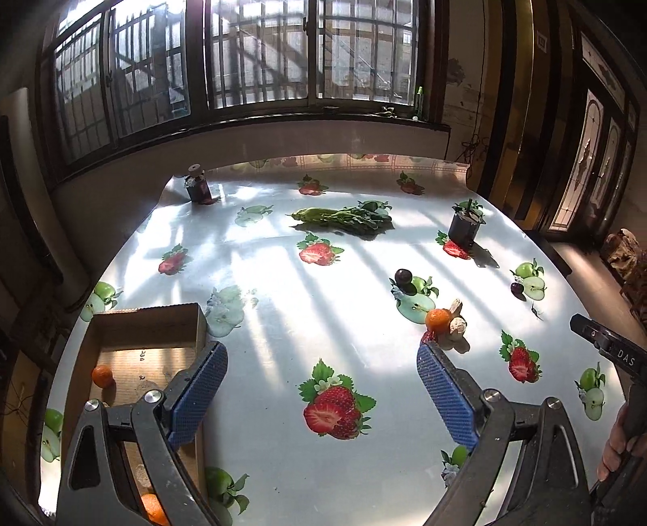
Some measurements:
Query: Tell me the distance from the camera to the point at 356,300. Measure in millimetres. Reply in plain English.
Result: Roughly 331 millimeters from the viewpoint.
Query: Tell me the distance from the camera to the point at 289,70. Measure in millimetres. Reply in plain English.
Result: Roughly 956 millimeters from the viewpoint.
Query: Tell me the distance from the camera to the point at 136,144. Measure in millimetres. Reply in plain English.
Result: Roughly 985 millimeters from the viewpoint.
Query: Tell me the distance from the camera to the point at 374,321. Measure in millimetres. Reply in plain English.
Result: Roughly 306 millimeters from the viewpoint.
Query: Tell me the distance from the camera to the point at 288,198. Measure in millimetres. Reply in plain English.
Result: Roughly 554 millimeters from the viewpoint.
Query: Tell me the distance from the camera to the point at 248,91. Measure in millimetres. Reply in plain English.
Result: Roughly 1014 millimeters from the viewpoint.
